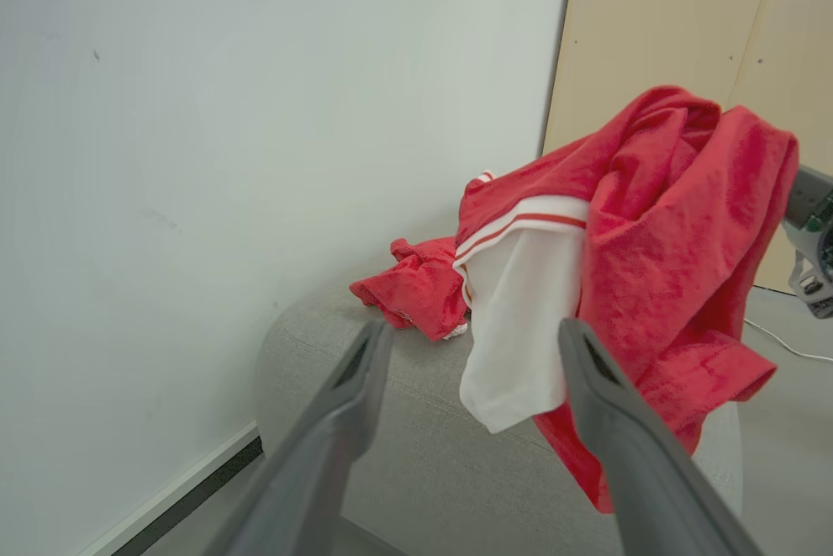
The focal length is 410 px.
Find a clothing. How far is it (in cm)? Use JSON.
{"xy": [615, 237], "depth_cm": 15.8}
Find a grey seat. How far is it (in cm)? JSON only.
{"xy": [466, 494], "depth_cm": 39.8}
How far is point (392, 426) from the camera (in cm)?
42.4
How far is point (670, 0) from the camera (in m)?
1.185
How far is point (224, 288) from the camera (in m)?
0.568
